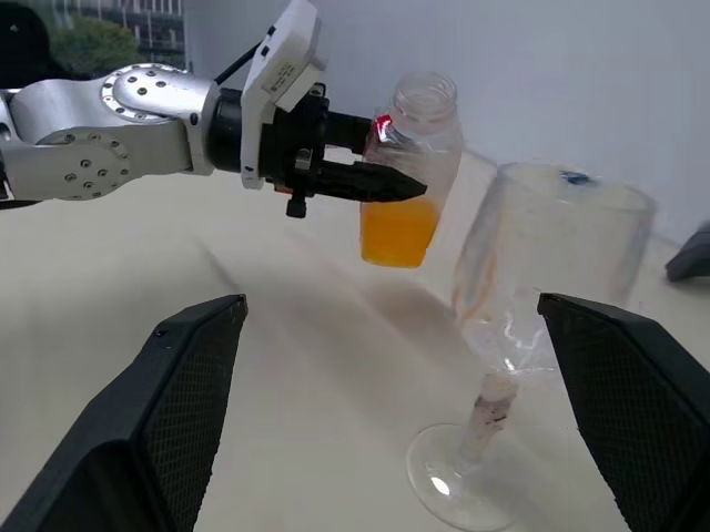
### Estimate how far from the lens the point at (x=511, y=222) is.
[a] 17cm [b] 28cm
[a]

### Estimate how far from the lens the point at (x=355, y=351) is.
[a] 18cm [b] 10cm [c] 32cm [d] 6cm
[c]

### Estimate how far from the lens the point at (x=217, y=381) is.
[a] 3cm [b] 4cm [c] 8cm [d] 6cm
[c]

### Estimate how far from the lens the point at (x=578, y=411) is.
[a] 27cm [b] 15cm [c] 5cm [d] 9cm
[d]

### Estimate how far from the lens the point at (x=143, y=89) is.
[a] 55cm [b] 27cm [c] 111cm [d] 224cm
[b]

